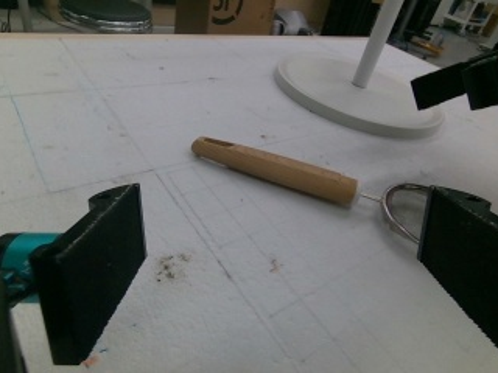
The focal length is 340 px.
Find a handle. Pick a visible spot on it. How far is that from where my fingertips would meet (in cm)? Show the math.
Where the fingertips would meet: pixel (277, 209), depth ≈ 11.4 cm
Handle: pixel (288, 173), depth ≈ 23.7 cm
Forward = object depth - fingertip depth = 23.7 - 11.4 = 12.3 cm
Right of the fingertips ≈ 1.8 cm
Down from the fingertips ≈ -1.7 cm
Distance = sqrt(forward^2 + right^2 + down^2) = sqrt(12.3^2 + 1.8^2 + (-1.7)^2) = 12.5 cm
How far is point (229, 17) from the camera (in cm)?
149.5
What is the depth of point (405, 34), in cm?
312.6
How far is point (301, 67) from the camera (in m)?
0.424
